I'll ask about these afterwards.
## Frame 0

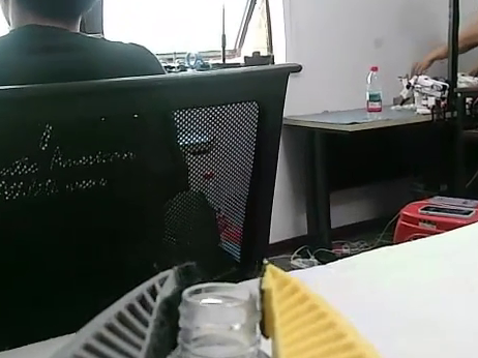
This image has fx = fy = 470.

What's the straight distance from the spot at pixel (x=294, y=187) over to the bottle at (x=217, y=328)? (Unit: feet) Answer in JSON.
{"result_ft": 7.6}

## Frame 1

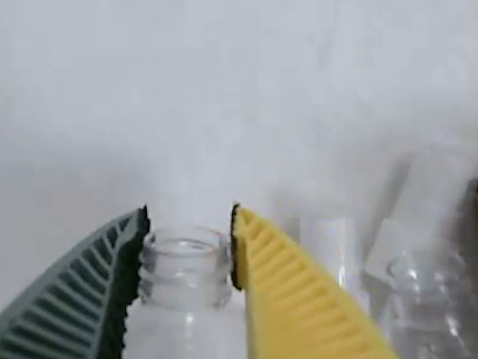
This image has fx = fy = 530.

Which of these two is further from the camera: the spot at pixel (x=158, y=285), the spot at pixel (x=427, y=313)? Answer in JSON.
{"result": "spot at pixel (x=427, y=313)"}

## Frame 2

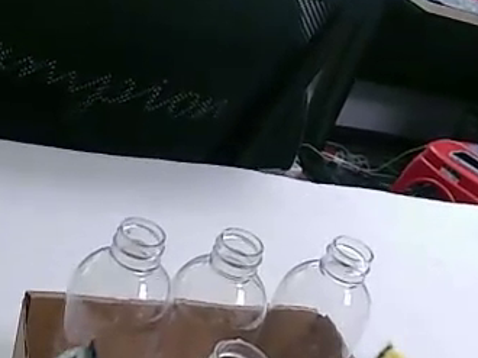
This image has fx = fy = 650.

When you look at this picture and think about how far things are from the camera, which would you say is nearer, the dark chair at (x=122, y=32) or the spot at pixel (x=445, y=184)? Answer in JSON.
{"result": "dark chair at (x=122, y=32)"}

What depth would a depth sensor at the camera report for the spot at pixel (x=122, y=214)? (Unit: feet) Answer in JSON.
{"result_ft": 1.5}

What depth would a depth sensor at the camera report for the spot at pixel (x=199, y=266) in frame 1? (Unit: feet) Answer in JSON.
{"result_ft": 0.4}

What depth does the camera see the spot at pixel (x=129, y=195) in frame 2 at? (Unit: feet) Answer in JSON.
{"result_ft": 1.6}

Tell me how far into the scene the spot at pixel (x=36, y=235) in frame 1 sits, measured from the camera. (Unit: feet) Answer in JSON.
{"result_ft": 0.6}

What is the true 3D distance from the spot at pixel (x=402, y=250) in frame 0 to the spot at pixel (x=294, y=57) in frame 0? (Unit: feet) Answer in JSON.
{"result_ft": 6.6}

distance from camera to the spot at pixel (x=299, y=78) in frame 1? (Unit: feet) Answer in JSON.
{"result_ft": 0.5}

